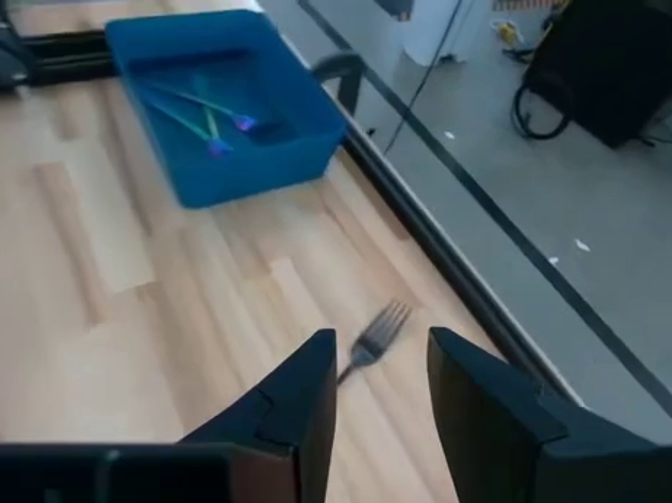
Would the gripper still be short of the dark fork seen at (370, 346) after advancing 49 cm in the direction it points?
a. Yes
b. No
b.
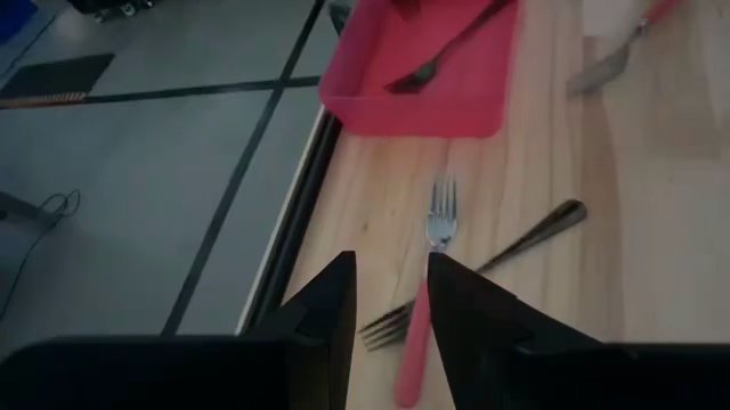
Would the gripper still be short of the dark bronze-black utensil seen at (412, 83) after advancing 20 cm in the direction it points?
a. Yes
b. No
a.
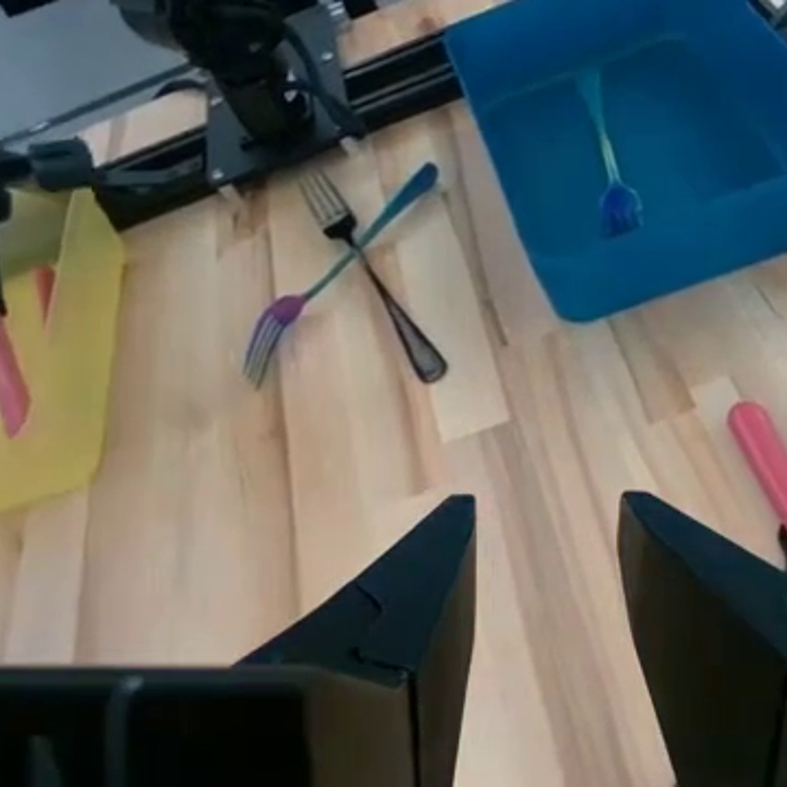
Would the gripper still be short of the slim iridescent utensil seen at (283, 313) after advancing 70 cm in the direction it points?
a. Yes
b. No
b.
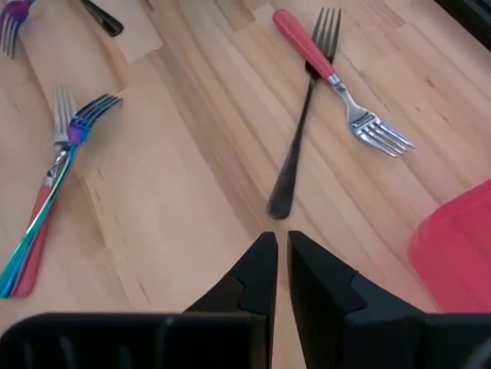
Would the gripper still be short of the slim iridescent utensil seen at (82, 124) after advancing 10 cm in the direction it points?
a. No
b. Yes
b.
